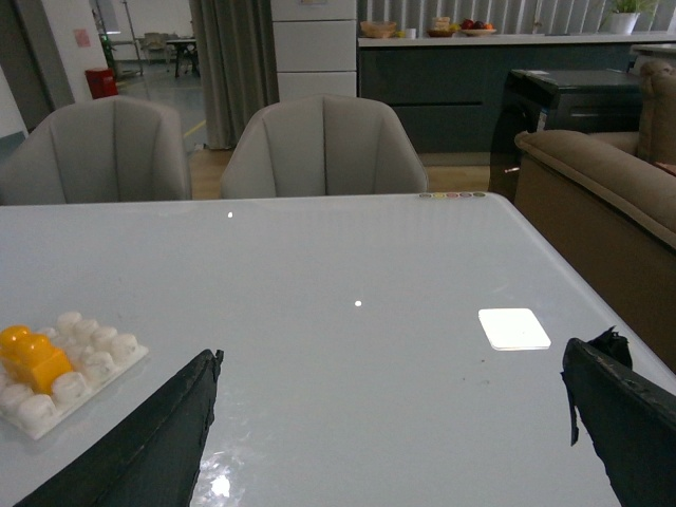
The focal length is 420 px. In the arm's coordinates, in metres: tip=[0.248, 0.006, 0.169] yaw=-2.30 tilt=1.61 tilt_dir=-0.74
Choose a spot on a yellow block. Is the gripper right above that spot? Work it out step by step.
Yellow block: pixel (33, 359)
Spot straight below the gripper: below the image
Gap right in the image ≈ -0.306 m
Gap up in the image ≈ 0.232 m
Image right, in the arm's axes = (cos(yaw), sin(yaw)) = (cos(-2.30), sin(-2.30)) = (-0.666, -0.746)
Image up, in the arm's axes = (-sin(yaw), cos(yaw)) = (0.746, -0.666)
Move = gap right × image right + gap up × image up = -0.306 × (-0.666, -0.746) + 0.232 × (0.746, -0.666) = (0.377, 0.074) m
Target = tip + move = (0.248, 0.006) + (0.377, 0.074) = (0.625, 0.080) m
Distance to move = √(0.377² + 0.074²) = 0.384 m
Lined up (within 0.02 m)? 0.384 ≥ 0.02, so no
